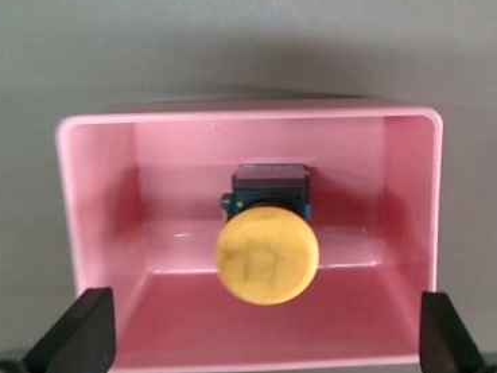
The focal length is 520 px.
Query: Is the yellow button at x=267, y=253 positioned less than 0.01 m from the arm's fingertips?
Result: No.
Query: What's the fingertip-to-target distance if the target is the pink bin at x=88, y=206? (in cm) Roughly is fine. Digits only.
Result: 9
